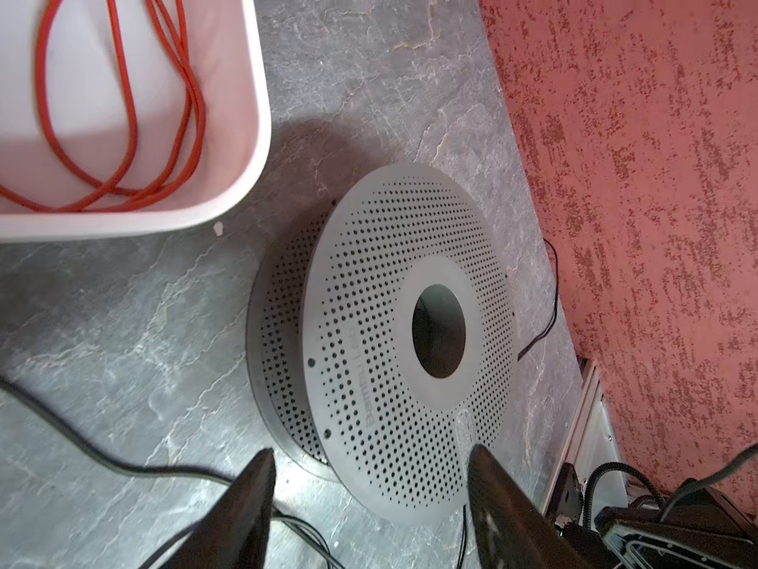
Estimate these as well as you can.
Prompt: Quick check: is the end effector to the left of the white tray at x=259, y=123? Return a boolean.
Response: False

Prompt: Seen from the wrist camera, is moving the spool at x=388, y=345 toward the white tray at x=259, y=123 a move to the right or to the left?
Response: Left

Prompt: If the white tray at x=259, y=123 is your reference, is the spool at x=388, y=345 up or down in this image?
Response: Down

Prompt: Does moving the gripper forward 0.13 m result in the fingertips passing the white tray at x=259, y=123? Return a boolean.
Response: True

